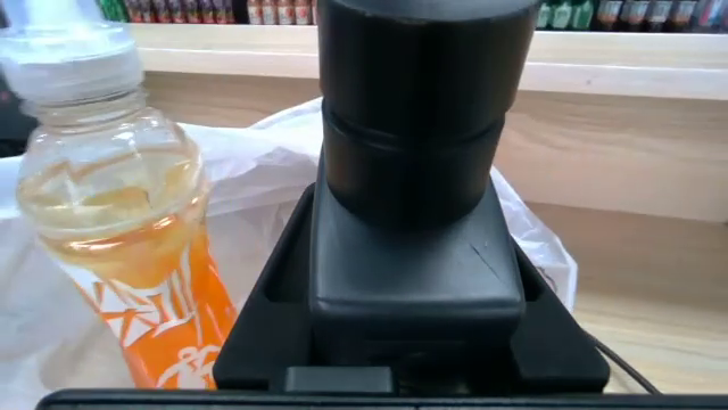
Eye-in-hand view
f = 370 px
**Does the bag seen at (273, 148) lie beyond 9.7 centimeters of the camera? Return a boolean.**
True

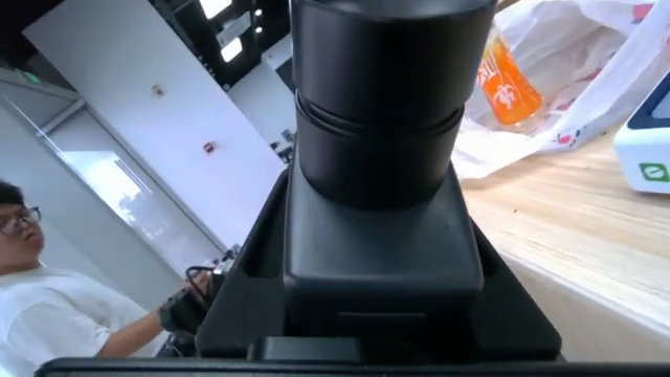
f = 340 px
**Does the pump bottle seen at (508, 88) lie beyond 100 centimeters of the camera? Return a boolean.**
False

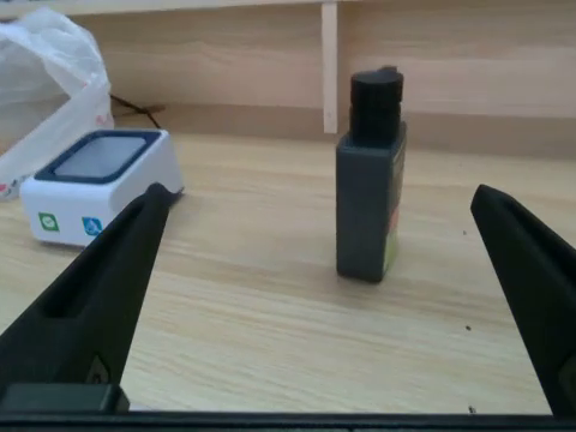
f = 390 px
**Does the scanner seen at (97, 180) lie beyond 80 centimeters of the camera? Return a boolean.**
False

